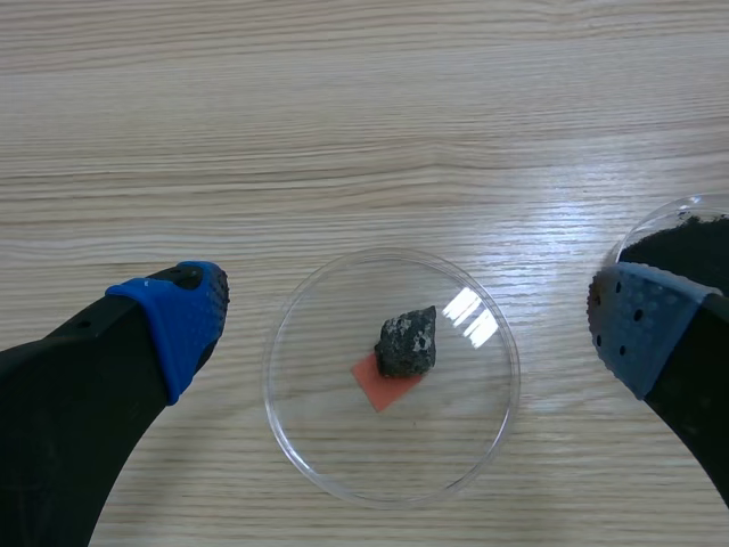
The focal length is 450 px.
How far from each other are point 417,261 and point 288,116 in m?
0.094

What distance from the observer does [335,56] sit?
8.63 inches

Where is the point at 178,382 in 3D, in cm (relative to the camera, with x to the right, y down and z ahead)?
(-4.1, 2.2, 9.7)

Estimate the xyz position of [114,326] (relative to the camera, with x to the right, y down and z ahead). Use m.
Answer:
(-0.044, 0.008, 0.077)

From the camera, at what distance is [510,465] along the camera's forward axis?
0.508 ft

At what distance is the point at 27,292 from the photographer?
0.187 metres

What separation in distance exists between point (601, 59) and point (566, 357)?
0.476 ft

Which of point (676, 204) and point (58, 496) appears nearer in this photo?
point (58, 496)

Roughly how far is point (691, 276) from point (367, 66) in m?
0.168

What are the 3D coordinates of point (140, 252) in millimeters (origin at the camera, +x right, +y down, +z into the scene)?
(-97, -13, 190)

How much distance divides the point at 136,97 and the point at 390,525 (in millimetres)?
222

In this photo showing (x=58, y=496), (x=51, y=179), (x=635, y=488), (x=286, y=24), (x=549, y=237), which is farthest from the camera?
(x=286, y=24)

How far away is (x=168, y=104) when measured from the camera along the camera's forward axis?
0.215m

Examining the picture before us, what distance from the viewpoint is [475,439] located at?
15.8cm

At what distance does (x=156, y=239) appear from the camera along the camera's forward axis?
0.627 feet

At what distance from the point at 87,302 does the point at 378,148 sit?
14.0 cm

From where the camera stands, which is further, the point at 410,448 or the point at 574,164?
the point at 574,164

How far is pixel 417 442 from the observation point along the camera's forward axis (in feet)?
0.520

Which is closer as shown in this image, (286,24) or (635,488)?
(635,488)

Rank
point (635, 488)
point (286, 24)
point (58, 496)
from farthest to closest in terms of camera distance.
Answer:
point (286, 24) > point (635, 488) > point (58, 496)

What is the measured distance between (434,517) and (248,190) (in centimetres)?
14.9

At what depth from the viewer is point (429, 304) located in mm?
175

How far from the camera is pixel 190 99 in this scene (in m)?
0.216
